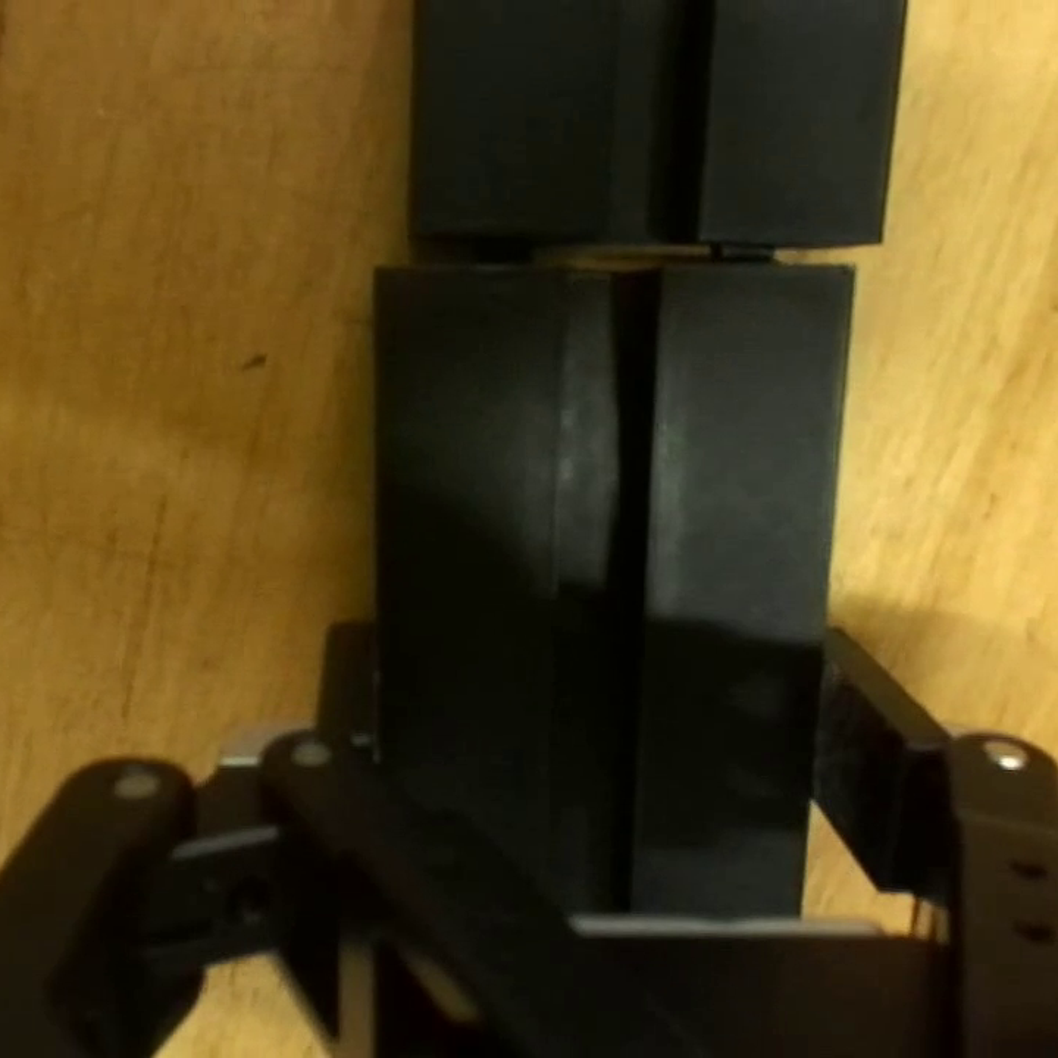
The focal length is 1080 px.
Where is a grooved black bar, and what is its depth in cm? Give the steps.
Position in the image: (754, 318)
Edge pixels: (647, 583), (825, 595)
Span in pixels = sqrt((825 - 647)^2 + (595 - 583)^2) = 178 px
Real span ≈ 2.4 cm
Distance from the camera = focal length * real span / span in pixels = 1080 * 2.4 / 178 = 14.6 cm
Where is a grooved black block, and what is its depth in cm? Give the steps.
Position in the image: (629, 122)
Edge pixels: (413, 123), (892, 123)
Span in pixels = 892 - 413 = 479 px
Real span ≈ 6.1 cm
Distance from the camera = focal length * real span / span in pixels = 1080 * 6.1 / 479 = 13.8 cm
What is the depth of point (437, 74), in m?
0.137
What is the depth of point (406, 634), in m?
0.147
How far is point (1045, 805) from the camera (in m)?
0.114
